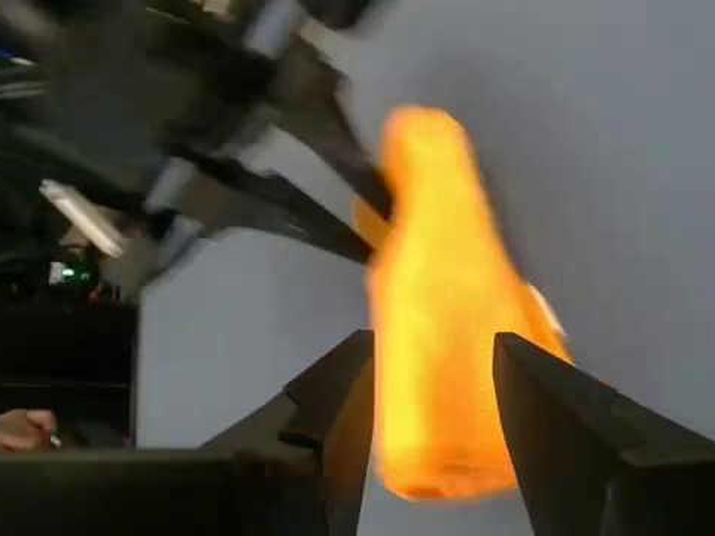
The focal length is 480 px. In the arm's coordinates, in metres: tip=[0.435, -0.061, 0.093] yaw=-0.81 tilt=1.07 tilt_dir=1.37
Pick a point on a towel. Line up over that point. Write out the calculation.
Towel: pixel (438, 298)
Going straight down, the gripper lands at: (609, 403)
Error right in the image ≈ -0.033 m
Error up in the image ≈ 0.035 m
Image right, in the arm's axes = (cos(yaw), sin(yaw)) = (cos(-0.81), sin(-0.81)) = (0.689, -0.724)
Image up, in the arm's axes = (-sin(yaw), cos(yaw)) = (0.724, 0.689)
Move = error right * image right + error up * image up = -0.033 * (0.689, -0.724) + 0.035 * (0.724, 0.689) = (0.003, 0.048) m
Target = tip + move = (0.435, -0.061) + (0.003, 0.048) = (0.438, -0.013) m
Length of the move = sqrt(0.003^2 + 0.048^2) = 0.048 m
Lined up before the move (within 0.02 m)? 0.048 >= 0.02, so no
